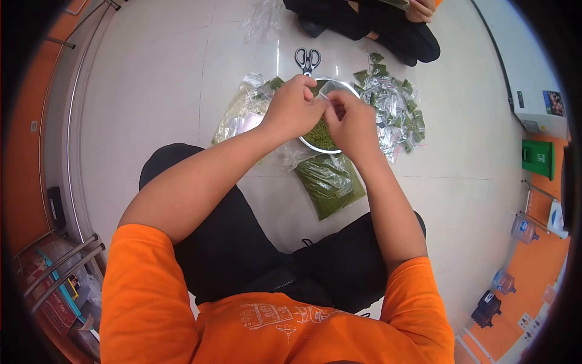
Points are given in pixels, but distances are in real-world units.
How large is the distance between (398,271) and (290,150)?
44.0 cm

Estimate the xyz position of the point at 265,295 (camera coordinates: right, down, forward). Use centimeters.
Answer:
(-5.0, 20.8, 32.1)

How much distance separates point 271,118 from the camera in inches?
10.22

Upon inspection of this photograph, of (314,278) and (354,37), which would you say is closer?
(314,278)

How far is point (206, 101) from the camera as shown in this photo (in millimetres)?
530

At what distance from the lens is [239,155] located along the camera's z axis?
23.3cm

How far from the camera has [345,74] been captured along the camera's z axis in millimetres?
548

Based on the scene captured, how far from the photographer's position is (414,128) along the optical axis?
23.38 inches

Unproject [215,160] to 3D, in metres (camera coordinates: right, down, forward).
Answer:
(-0.096, -0.036, 0.222)

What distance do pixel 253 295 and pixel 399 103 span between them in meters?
0.727

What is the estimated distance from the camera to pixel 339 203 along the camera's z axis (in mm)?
595

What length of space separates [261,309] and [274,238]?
414 millimetres

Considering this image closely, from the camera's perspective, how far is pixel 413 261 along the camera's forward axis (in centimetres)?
26.6

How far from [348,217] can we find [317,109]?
491 millimetres

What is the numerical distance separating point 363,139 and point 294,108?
114 millimetres

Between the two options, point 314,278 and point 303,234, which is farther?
point 303,234

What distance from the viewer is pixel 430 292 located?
0.208 metres

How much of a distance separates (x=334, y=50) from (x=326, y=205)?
555 millimetres

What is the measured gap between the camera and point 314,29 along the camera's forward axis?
0.455 meters

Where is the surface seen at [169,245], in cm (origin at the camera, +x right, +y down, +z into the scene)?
(-15.4, 7.2, 19.3)
